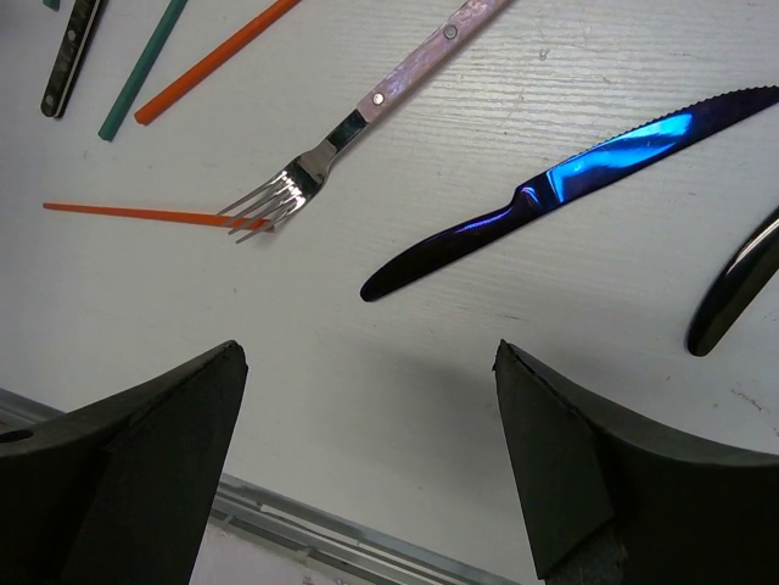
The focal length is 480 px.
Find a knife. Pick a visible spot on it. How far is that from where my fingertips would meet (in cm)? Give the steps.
Where the fingertips would meet: at (369, 353), depth ≈ 14.9 cm
Knife: at (637, 149), depth ≈ 21.5 cm
Forward = object depth - fingertip depth = 21.5 - 14.9 = 6.6 cm
Right of the fingertips ≈ 11.9 cm
Down from the fingertips ≈ -8.5 cm
Distance = sqrt(forward^2 + right^2 + down^2) = sqrt(6.6^2 + 11.9^2 + (-8.5)^2) = 16.0 cm
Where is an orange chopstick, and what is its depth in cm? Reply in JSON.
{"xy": [214, 60], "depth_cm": 27.4}
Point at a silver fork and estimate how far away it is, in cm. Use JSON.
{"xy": [282, 195], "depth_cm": 27.8}
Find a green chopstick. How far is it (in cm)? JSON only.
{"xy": [128, 94], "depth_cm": 29.7}
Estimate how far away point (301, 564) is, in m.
0.32
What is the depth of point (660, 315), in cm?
22.7
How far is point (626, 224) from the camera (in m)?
0.23
